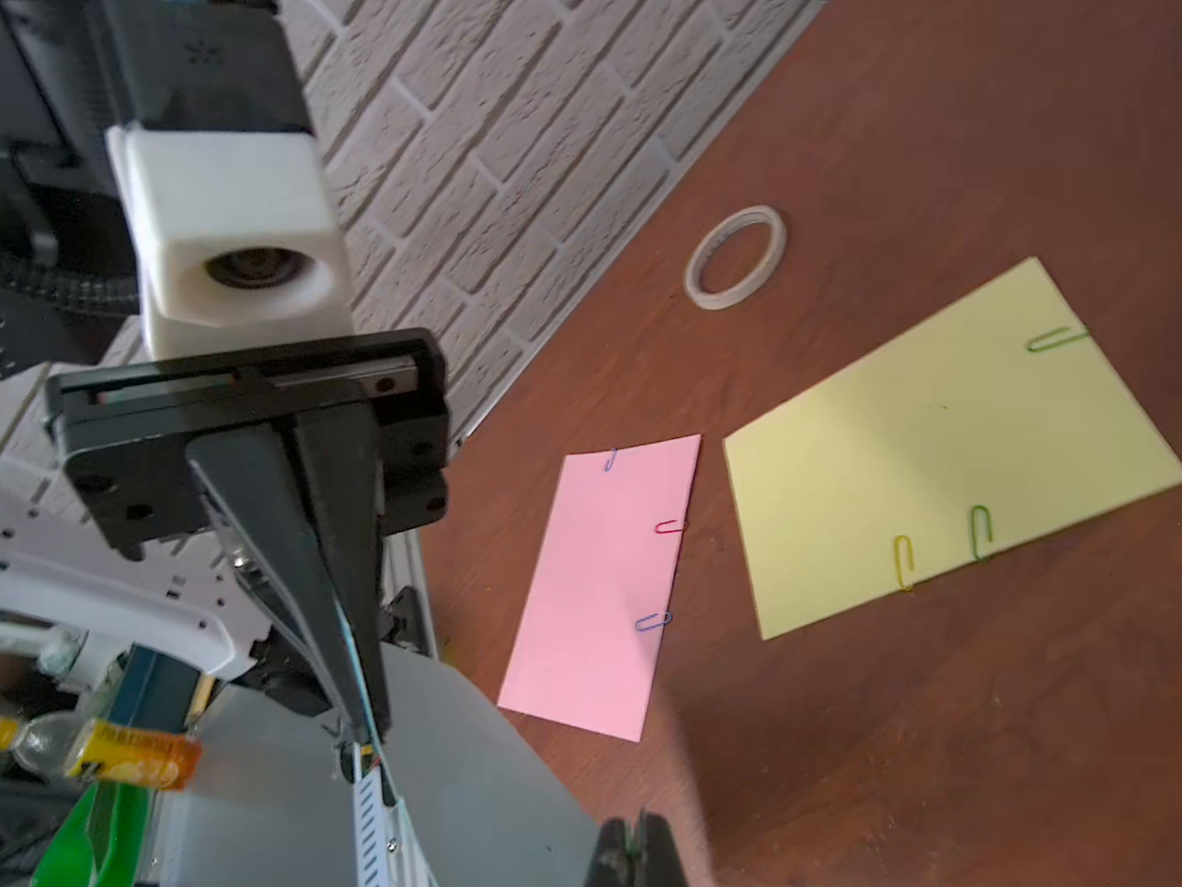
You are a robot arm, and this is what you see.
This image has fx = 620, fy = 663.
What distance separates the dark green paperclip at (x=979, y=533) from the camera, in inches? Along the camera's viewing axis, the dark green paperclip at (x=979, y=533) is 12.4in out.
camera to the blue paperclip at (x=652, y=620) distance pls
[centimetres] The depth of the blue paperclip at (x=652, y=620) is 42.7cm.
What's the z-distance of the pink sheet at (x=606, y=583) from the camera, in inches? The estimated depth of the pink sheet at (x=606, y=583) from the camera is 18.5in.
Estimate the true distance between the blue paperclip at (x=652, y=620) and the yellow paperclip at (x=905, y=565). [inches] From the blue paperclip at (x=652, y=620) to the yellow paperclip at (x=905, y=565) it is 6.7in.
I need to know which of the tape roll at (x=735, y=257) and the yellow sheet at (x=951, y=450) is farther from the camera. Of the tape roll at (x=735, y=257) and the yellow sheet at (x=951, y=450), the more remote from the camera is the tape roll.
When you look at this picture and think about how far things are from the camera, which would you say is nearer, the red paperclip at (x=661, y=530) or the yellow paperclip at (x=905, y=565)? Checking the red paperclip at (x=661, y=530) against the yellow paperclip at (x=905, y=565), the one with less depth is the yellow paperclip.
